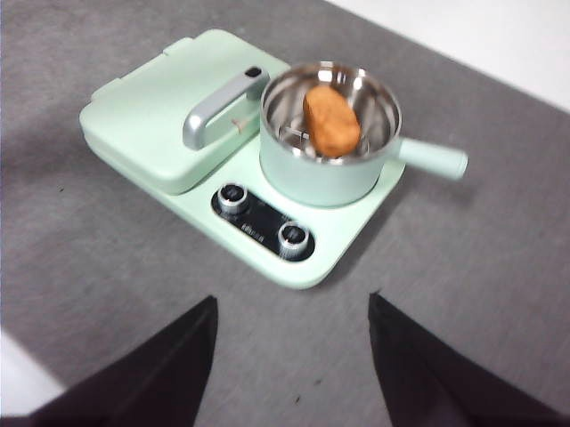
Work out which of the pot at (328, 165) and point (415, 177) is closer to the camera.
pot at (328, 165)

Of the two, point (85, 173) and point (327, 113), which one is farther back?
point (85, 173)

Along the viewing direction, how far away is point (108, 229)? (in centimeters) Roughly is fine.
49

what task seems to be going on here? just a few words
pretend cooking, maybe placing food

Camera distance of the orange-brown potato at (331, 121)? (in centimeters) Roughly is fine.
43

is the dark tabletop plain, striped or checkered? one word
plain

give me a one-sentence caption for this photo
a mint green toy stove with an orange-brown lump in its pot sits on a dark gray table.

